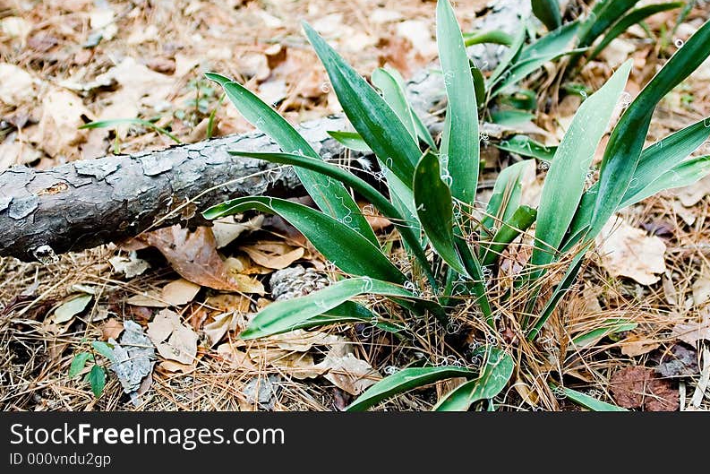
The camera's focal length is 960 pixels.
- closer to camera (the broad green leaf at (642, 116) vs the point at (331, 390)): The broad green leaf at (642, 116).
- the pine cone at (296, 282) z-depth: 90.2 cm.
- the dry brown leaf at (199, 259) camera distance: 92.1 cm.
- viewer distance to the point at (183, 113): 107.4 cm.
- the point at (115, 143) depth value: 102.3 cm.
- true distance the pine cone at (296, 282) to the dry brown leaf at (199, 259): 10.0 cm.
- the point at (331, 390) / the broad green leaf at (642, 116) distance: 35.4 cm.
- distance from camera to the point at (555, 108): 111.3 cm.
